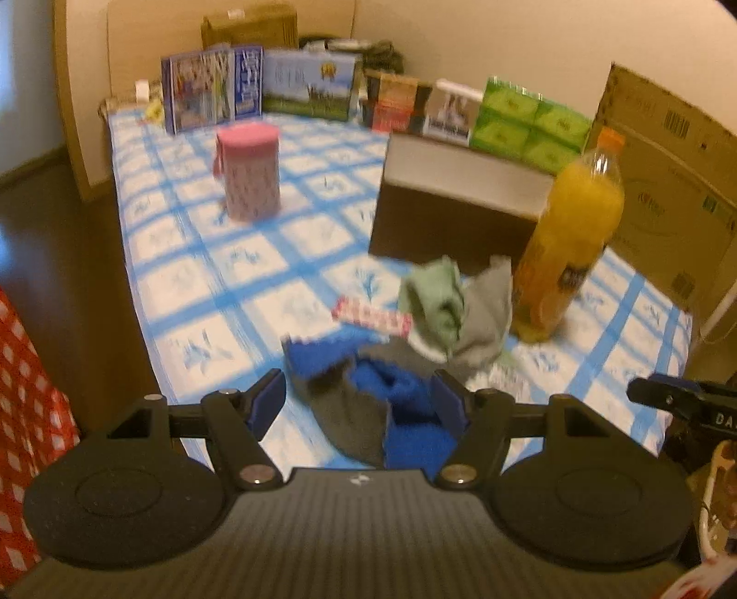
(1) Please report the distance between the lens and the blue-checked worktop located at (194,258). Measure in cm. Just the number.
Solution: 43.1
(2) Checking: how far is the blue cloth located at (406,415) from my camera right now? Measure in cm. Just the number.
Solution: 26.5
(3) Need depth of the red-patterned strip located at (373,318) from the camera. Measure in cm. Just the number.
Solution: 39.3
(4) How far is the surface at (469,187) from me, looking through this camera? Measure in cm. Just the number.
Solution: 63.2
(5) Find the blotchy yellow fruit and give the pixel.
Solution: Not in view.
